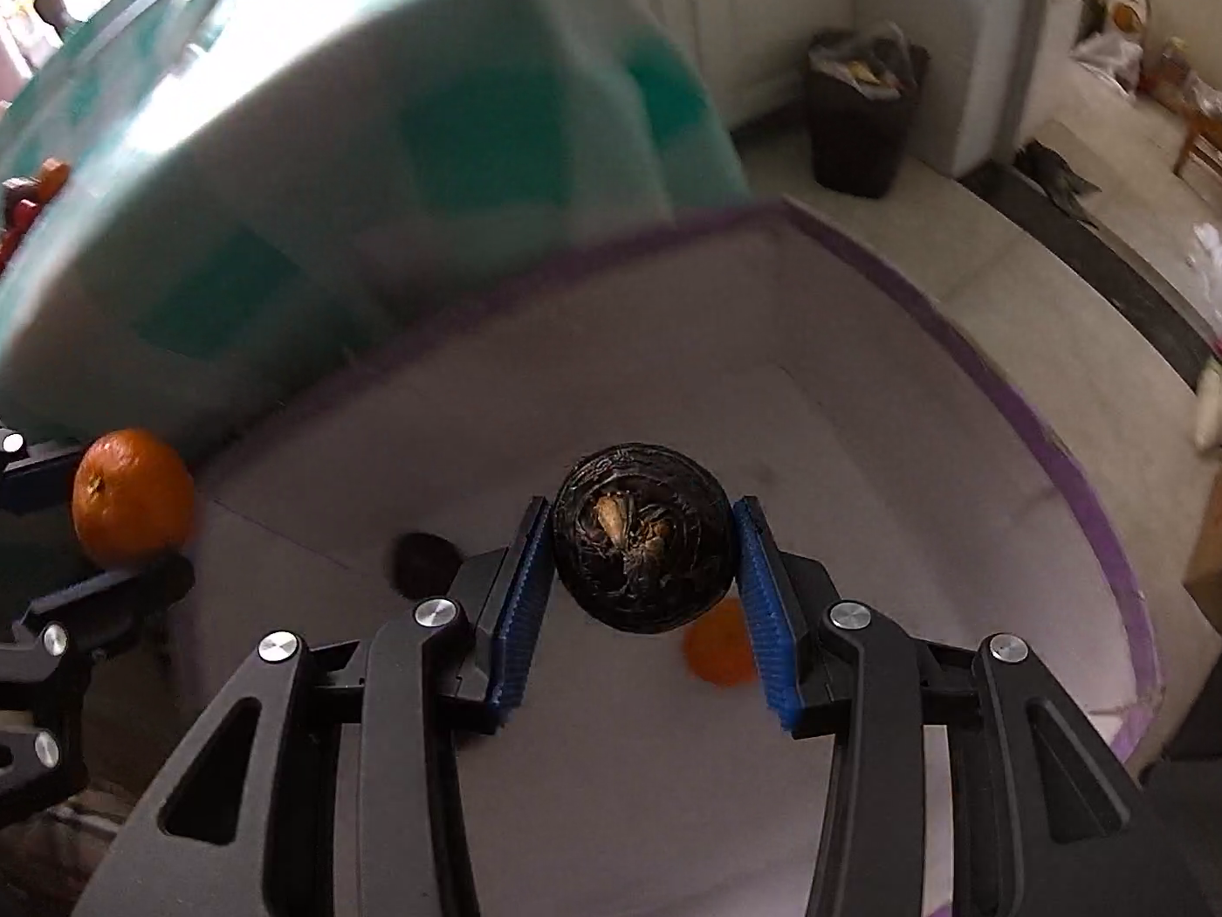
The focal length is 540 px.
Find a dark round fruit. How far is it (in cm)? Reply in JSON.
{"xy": [642, 535], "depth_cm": 10.3}
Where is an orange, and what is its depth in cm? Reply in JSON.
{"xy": [716, 642], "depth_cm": 20.3}
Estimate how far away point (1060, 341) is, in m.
0.752
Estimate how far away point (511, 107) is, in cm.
15.6
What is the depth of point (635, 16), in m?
0.162
